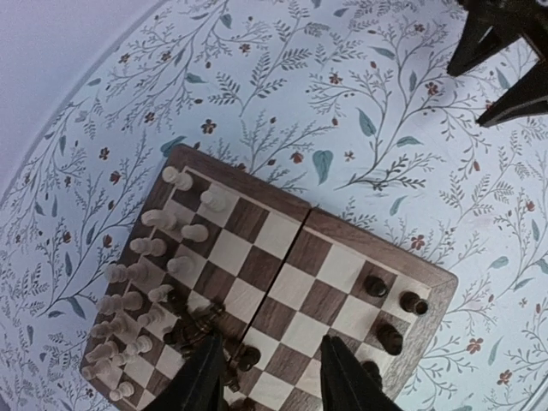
How far apart are the fingertips and the board at (317, 299)?
Roughly 5.4 in.
What is the projected distance from the fingertips to the dark pawn at (389, 336) along the approach direction?
About 2.5 in.
Lateral offset direction of the dark pawn at (389, 336) relative to the TCP: left or right?
Right, that's it.
